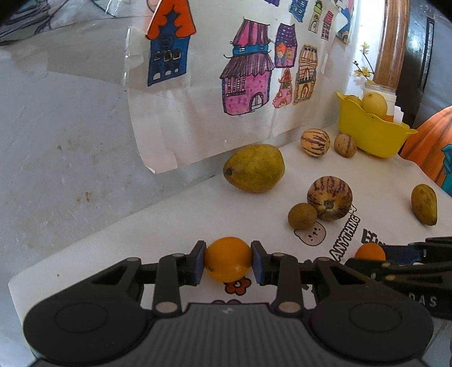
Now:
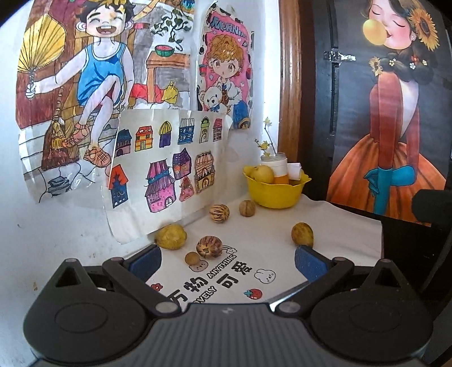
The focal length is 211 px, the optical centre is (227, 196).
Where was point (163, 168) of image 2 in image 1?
[262, 39]
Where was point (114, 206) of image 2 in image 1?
[152, 82]
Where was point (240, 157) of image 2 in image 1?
[335, 77]
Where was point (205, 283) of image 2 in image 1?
hidden
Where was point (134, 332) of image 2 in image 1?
on the gripper
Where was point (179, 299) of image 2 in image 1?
hidden
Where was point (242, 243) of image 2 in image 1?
[358, 198]
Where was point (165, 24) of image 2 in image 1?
out of view
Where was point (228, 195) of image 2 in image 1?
[316, 123]
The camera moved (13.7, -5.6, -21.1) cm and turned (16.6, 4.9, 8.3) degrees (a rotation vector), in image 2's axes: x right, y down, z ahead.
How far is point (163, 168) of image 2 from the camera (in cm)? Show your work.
Match in image 1: (262, 39)
Lens distortion: too large to triangulate
Depth by eye ≈ 43.6 cm
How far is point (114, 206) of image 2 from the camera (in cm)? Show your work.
Match in image 1: (152, 82)
Lens distortion: too large to triangulate
Depth by eye ≈ 36.4 cm
